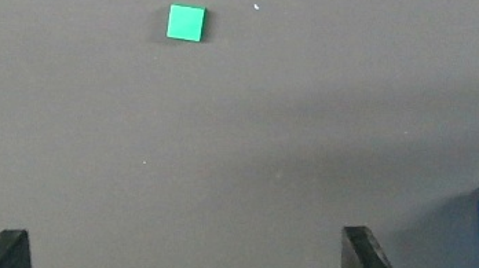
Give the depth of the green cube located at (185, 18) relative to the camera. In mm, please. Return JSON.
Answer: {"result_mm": 589}
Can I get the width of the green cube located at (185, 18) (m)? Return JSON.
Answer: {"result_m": 0.040}
